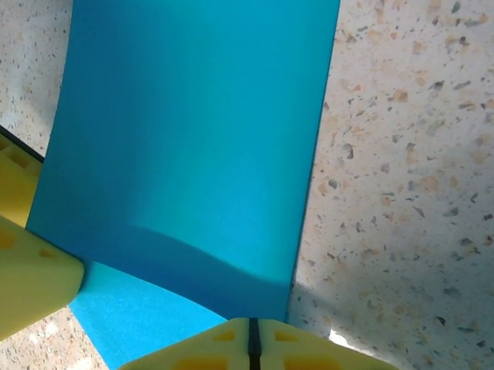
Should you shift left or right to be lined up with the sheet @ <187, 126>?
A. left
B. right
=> A
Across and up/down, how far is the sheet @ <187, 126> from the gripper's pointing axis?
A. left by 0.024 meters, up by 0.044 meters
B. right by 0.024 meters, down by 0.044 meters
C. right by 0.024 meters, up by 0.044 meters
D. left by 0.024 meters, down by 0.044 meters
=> A
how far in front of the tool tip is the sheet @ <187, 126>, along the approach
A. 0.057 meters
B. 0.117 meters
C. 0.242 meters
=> A
